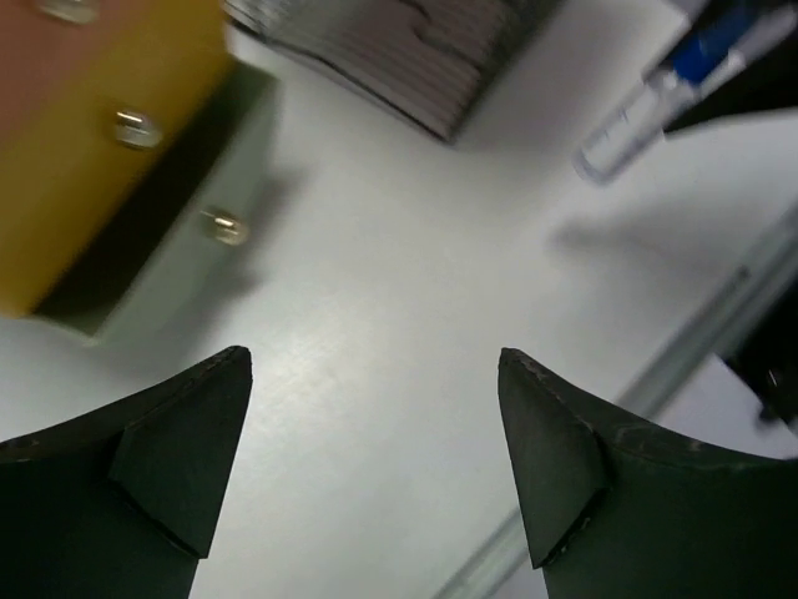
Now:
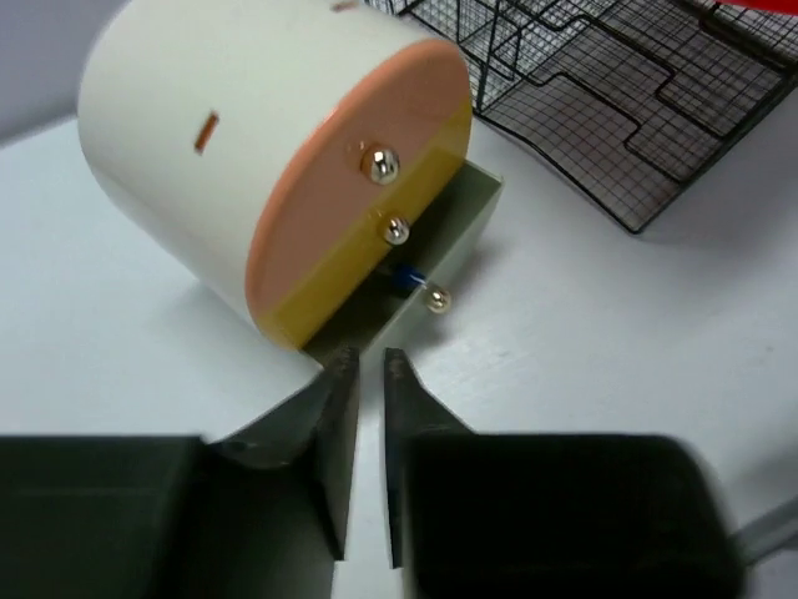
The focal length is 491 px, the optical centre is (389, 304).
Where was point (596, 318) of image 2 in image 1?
[421, 233]
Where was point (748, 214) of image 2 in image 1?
[546, 112]
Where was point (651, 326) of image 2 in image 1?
[477, 231]
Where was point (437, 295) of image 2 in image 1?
[223, 221]
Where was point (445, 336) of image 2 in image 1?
[254, 280]
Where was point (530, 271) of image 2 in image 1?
[342, 195]
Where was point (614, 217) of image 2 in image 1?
[420, 128]
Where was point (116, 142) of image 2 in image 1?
out of view
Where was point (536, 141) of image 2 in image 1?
[326, 59]
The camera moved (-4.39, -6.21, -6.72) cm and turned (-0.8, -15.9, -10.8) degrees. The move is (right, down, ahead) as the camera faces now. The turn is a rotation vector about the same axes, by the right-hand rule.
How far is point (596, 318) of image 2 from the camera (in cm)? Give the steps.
In image 1: (421, 233)
Lens distortion: small
Without the rotation = (421, 233) rotated by (0.8, 15.9, 10.8) degrees = (578, 242)
Disparity in y = 242 - 318 = -76 px
Pixels from centre = 242 - 304 = -62 px
Depth = (focal length * move down - pixels from centre * move ahead) / disparity = (491 * (-6.21) - (-62) * (-6.72)) / (-76) = (-3049.11 - 416.64) / (-76) = -3465.75 / (-76) = 45.6 cm
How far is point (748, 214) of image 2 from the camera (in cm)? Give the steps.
In image 1: (546, 112)
Lens distortion: small
Without the rotation = (546, 112) rotated by (0.8, 15.9, 10.8) degrees = (759, 126)
Disparity in y = 126 - 214 = -88 px
Pixels from centre = 126 - 304 = -178 px
Depth = (focal length * move down - pixels from centre * move ahead) / disparity = (491 * (-6.21) - (-178) * (-6.72)) / (-88) = (-3049.11 - 1196.16) / (-88) = -4245.27 / (-88) = 48.2 cm
